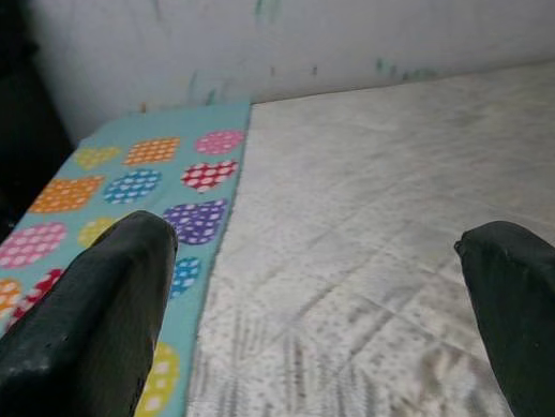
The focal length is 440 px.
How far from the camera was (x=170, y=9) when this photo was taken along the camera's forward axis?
1202mm

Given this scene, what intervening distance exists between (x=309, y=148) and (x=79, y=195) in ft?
1.737

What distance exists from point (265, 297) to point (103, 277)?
58.3cm

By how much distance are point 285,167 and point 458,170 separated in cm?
35.1

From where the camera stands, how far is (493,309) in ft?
0.287

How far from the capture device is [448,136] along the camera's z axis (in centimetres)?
94.8

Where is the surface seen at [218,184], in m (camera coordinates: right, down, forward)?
(-0.126, -0.050, 0.926)

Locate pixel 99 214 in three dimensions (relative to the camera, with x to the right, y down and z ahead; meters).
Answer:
(-0.368, 0.013, 0.899)

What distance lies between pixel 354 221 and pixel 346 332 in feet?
0.794

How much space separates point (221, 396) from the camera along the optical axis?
51.6cm

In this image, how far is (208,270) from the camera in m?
0.705

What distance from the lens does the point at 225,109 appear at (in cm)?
127.2

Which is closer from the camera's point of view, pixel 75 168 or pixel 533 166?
pixel 533 166

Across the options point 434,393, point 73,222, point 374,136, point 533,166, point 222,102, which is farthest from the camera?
point 222,102

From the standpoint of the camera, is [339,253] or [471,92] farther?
[471,92]

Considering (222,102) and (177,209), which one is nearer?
(177,209)

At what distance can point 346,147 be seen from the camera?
3.222ft

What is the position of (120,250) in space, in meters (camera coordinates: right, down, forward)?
(-0.027, 0.007, 0.076)

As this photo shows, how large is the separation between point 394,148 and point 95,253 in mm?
923

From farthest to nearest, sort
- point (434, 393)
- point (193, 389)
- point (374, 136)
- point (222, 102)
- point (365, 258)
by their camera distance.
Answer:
1. point (222, 102)
2. point (374, 136)
3. point (365, 258)
4. point (193, 389)
5. point (434, 393)

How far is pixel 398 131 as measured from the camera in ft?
3.301

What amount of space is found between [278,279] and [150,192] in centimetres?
41.4

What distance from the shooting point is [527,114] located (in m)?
0.974
